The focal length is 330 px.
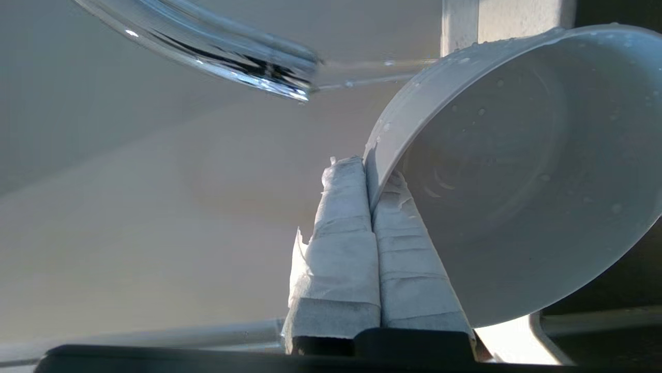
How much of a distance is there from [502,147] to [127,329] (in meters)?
0.649

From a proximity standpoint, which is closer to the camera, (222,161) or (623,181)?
(623,181)

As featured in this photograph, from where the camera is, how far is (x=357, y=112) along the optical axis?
1.631 feet

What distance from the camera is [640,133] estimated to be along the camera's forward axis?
0.462 ft

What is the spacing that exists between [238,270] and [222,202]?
0.390 ft

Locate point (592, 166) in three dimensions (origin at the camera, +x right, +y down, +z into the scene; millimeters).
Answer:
(124, -10, 158)

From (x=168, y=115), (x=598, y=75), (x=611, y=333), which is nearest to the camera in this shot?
(x=598, y=75)

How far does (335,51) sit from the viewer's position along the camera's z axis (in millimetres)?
472

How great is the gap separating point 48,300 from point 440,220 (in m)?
0.654

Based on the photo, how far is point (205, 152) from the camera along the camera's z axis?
1.624 feet

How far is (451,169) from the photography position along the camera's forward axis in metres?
0.168

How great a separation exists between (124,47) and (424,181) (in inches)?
18.49

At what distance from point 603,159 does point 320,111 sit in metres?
0.381

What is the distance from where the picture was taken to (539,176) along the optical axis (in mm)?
172

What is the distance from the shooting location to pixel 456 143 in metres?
0.160

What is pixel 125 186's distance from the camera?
0.499 metres

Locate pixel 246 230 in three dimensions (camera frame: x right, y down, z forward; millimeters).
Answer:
(-137, 67, 533)

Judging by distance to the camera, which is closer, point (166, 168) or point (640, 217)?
point (640, 217)

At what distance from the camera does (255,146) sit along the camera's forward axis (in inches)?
19.64

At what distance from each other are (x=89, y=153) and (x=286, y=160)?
285mm

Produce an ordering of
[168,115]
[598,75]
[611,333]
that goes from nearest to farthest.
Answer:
1. [598,75]
2. [611,333]
3. [168,115]

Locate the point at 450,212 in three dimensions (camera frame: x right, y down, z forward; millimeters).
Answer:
(63, 13, 180)

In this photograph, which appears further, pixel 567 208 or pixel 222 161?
pixel 222 161
